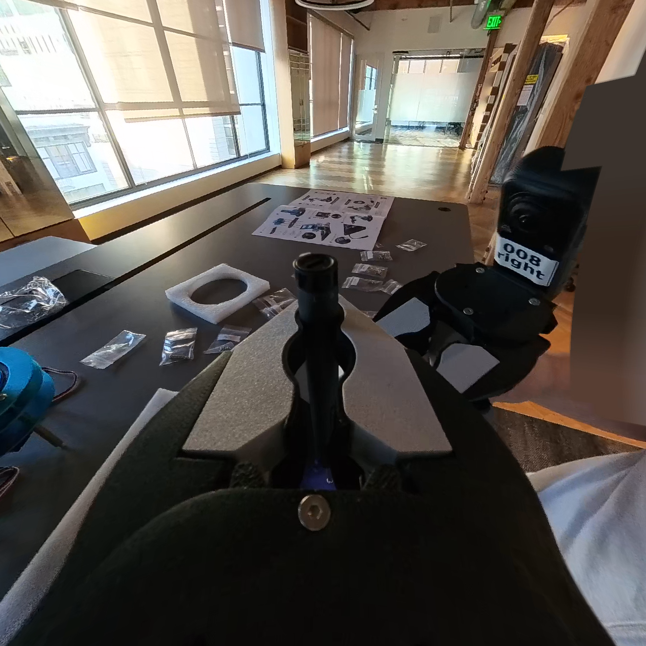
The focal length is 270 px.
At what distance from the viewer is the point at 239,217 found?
72.3 centimetres

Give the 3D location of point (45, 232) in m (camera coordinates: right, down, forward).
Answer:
(-2.347, -0.766, 2.290)

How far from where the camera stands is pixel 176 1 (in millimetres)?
3488

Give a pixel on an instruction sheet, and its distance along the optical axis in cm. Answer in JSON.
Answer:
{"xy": [325, 218], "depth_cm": 68.4}

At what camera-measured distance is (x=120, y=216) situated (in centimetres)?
316.7

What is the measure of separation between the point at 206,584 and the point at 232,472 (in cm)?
2.1

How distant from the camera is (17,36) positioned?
233.4 cm

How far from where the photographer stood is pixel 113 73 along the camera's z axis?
10.042 feet

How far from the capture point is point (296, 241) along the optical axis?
0.603m

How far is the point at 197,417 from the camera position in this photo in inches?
2.84

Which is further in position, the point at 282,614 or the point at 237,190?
the point at 237,190

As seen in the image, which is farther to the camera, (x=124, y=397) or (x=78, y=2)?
(x=78, y=2)

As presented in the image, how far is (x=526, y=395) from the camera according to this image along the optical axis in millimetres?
229

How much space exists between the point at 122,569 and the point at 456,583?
53 mm

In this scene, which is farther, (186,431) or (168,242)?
(168,242)

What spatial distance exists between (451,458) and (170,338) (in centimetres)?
37.8

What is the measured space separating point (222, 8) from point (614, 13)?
4.944m

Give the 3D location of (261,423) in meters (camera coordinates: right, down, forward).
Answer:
(-0.016, 0.026, 0.071)
